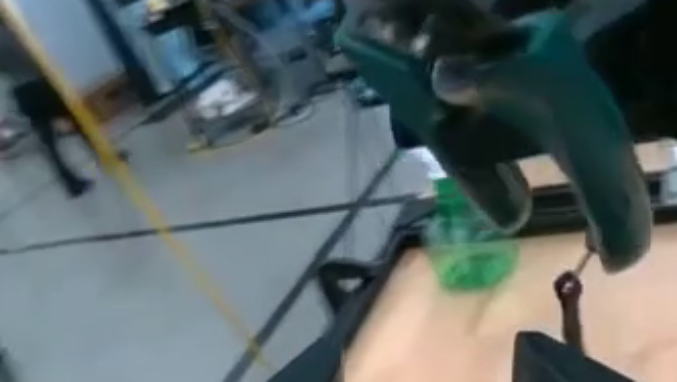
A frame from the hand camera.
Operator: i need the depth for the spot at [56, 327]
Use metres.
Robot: 3.133 m, roughly.
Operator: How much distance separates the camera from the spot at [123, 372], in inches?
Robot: Around 100.0 in.
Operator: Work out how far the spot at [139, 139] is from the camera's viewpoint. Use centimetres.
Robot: It's about 587.4 cm away.
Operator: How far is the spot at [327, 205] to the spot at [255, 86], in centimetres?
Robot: Roughly 205.0 cm in a straight line.
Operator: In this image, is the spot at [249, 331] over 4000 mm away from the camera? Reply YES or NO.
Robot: NO
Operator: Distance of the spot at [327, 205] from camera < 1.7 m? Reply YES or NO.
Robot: NO
